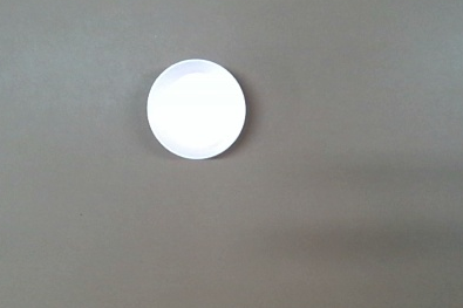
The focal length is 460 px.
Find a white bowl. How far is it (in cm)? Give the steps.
Pixel: (195, 102)
Edge pixels: (147, 109), (245, 109)
Span in the image = 245 − 147 = 98 px
True span ≈ 12.5 cm
Depth = focal length × true span / span in the image = 460 × 12.5 / 98 = 58.7 cm
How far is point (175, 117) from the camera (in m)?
0.593
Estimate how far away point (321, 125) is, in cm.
59.1
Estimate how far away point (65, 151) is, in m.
0.607
